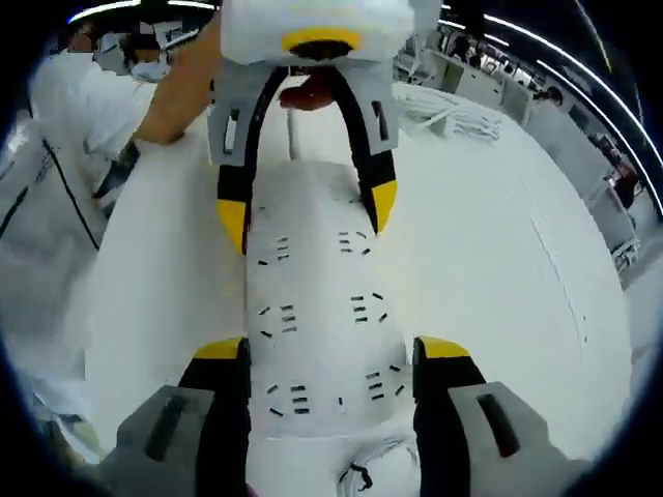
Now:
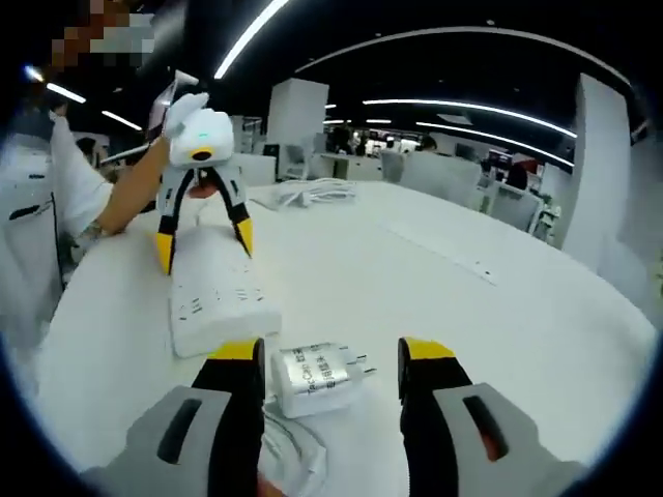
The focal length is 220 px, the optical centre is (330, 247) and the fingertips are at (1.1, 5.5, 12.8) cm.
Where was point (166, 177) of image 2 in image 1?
[221, 85]
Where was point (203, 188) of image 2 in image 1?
[309, 95]
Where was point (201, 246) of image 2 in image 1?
[298, 206]
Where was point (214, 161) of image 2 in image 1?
[350, 59]
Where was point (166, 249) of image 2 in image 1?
[236, 219]
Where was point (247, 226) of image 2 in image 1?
[387, 193]
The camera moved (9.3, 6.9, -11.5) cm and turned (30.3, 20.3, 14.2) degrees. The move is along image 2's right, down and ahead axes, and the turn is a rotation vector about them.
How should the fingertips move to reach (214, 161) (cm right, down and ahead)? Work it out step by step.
Same point in image 1: (350, 59)
Lens distortion: large, but it mostly cancels out here
Corrected for the turn = (350, 59) rotated by (-30.3, -20.3, -14.2) degrees = (248, 212)
Parallax in y = 212 - 161 = 51 px
Pixels from centre = 212 - 247 = -35 px
Depth = (focal length * move down - pixels from centre * move ahead) / parallax = (220 * 6.9 - (-35) * (-11.5)) / 51 = (1518 - 402.5) / 51 = 1115.5 / 51 = 21.9 cm
Right of the camera ~ -13.6 cm
Down from the camera ~ -10.3 cm
Offset = (right, down, depth) - fingertips = (-13.6, -10.3, 21.9) - (1.1, 5.5, 12.8) = (-14.7, -15.8, 9.1) cm
Is that point where the fingertips would close? no
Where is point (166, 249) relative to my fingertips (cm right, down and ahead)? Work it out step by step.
Same point in image 1: (236, 219)
Lens distortion: large, but it mostly cancels out here
Corrected for the turn = (236, 219) rotated by (-30.3, -20.3, -14.2) degrees = (110, 400)
Parallax in y = 400 - 249 = 151 px
Pixels from centre = 400 - 247 = 153 px
Depth = (focal length * move down - pixels from centre * move ahead) / parallax = (220 * 6.9 - 153 * (-11.5)) / 151 = (1518 - (-1759.5)) / 151 = 3277.5 / 151 = 21.7 cm
Right of the camera ~ -20.4 cm
Down from the camera ~ 0.2 cm
Offset = (right, down, depth) - fingertips = (-20.4, 0.2, 21.7) - (1.1, 5.5, 12.8) = (-21.5, -5.3, 8.9) cm
Is that point where the fingertips would close? no
